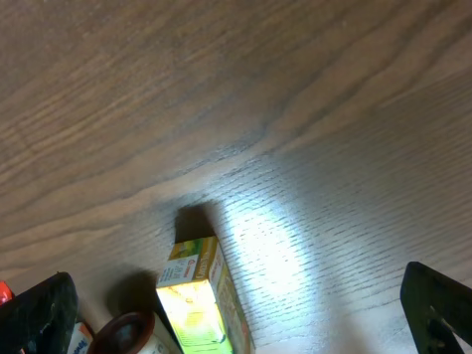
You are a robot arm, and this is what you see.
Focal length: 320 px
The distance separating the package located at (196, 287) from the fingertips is 12.9 cm.
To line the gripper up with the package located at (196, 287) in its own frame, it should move 2.4 cm left and 8.5 cm down.
